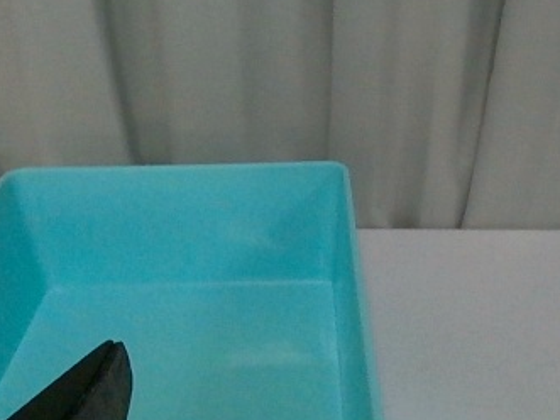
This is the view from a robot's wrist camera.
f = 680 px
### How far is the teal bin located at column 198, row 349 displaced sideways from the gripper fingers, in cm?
left 9.7 cm

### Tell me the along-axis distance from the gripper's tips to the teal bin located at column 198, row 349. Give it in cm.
26.8 cm

